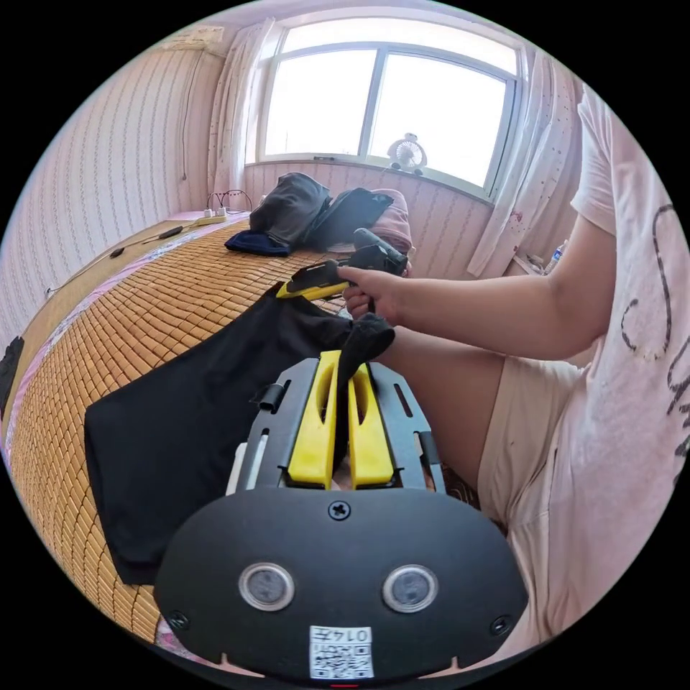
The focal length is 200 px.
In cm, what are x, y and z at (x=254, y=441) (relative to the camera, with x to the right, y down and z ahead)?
(-3.5, 3.4, 6.7)

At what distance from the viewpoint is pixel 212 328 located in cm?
35.2

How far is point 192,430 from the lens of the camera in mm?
211

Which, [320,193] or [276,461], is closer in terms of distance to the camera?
[276,461]

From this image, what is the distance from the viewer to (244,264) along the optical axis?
21.59 inches

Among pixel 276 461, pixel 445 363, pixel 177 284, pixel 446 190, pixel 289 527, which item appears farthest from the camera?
pixel 446 190

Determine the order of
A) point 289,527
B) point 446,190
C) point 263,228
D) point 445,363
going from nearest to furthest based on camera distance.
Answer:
point 289,527, point 445,363, point 263,228, point 446,190

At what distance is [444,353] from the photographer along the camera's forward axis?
256 mm

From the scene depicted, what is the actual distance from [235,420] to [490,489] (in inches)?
13.98

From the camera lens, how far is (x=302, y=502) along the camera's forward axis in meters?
0.046

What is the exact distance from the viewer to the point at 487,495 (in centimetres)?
19.5

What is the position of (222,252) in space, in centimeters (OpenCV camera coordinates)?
(-45.9, -36.2, 60.2)

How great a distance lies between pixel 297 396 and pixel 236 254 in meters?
0.724

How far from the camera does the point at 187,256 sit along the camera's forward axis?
0.573m

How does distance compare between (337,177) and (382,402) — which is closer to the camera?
(382,402)

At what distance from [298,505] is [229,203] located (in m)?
2.209

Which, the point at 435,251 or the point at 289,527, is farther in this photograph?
the point at 435,251

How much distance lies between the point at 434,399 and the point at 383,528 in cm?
24.0

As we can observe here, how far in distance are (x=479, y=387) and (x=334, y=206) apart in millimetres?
702

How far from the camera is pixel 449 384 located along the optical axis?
0.795 feet

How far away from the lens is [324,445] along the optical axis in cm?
6.8

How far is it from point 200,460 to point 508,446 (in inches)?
14.89

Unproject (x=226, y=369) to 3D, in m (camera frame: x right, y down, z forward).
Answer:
(-0.189, 0.027, 0.279)
